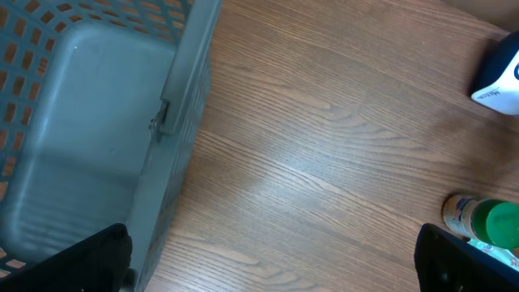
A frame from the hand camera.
Would moving the gripper 8.7 centimetres in its pointing direction leave it still before the round lid? Yes or no?
=> Yes.
Would moving the gripper 14 centimetres in its pointing direction leave it still before the basket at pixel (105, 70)? Yes or no?
=> Yes.
how do i move the hand so it points straight at the basket, left/right and up/down
Give it in centimetres. No need to be exact. Answer in a sentence.
=> Pointing the fingers straight at the basket calls for a shift of 24 centimetres left and 0 centimetres up.
Should the jaws be shifted right to match up with the round lid? Yes or no?
=> Yes.
